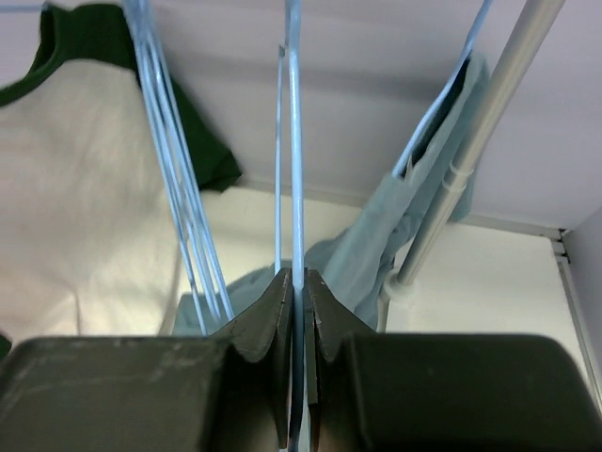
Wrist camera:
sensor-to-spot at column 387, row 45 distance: 0.44 meters.
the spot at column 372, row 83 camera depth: 0.49 meters.
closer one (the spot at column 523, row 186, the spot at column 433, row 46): The spot at column 433, row 46.
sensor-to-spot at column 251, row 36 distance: 0.46 meters.
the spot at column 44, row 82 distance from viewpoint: 0.37 meters.
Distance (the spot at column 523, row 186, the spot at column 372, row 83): 0.32 meters.
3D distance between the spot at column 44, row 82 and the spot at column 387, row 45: 0.38 meters.
